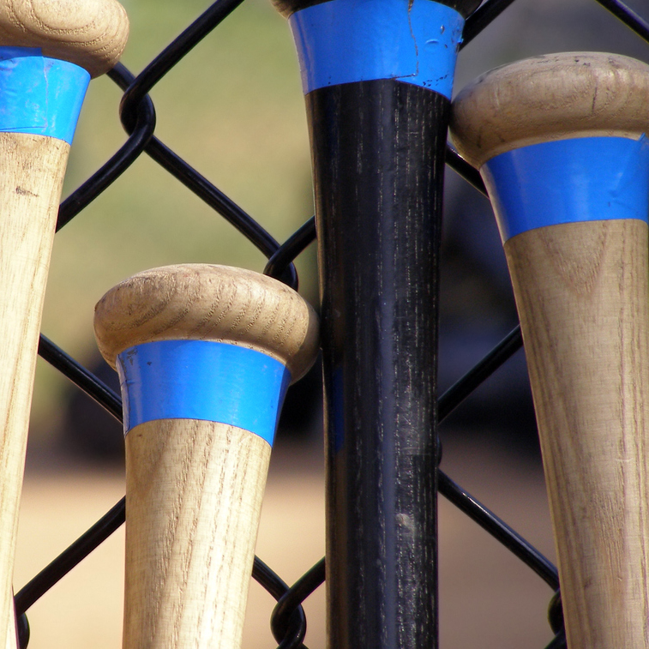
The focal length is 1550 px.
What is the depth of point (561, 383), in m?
0.349
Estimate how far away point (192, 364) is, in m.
0.341
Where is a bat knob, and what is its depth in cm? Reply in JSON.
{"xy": [14, 15], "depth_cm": 34.0}
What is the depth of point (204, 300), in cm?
33.4
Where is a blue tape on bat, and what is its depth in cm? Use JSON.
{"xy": [201, 384], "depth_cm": 34.1}
